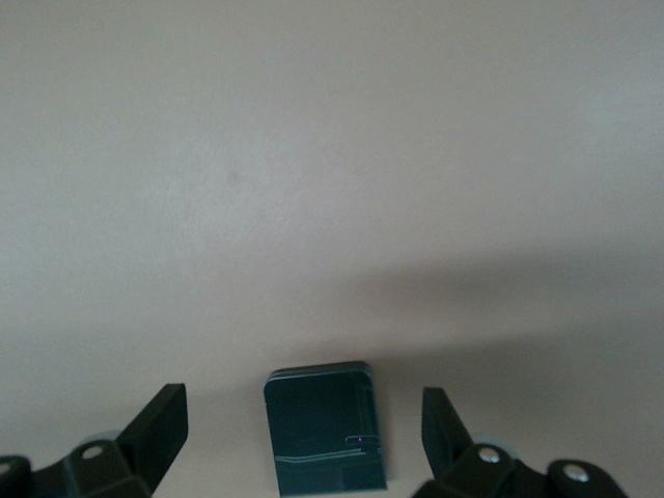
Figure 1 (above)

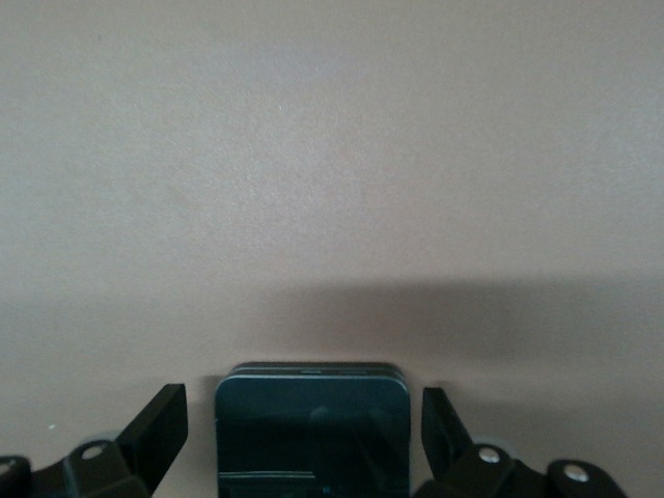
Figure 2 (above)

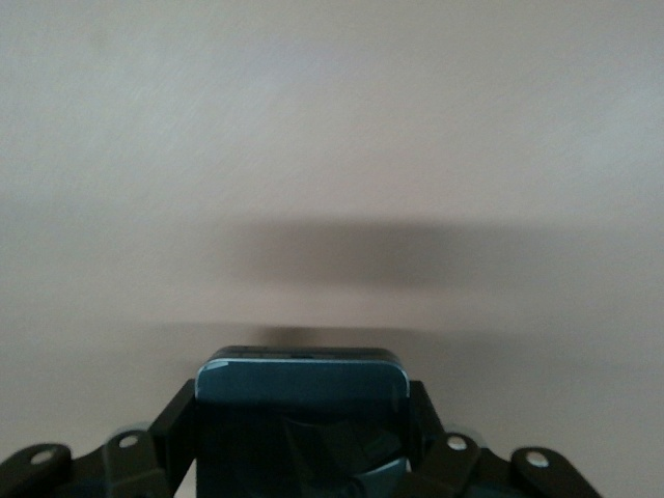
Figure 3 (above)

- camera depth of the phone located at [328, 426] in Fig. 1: 25.8 centimeters.
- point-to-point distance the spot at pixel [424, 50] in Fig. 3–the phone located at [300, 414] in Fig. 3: 15.1 centimeters.
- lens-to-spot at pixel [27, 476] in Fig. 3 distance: 9.5 centimeters.
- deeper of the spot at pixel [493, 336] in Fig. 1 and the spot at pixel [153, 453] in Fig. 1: The spot at pixel [493, 336] in Fig. 1.
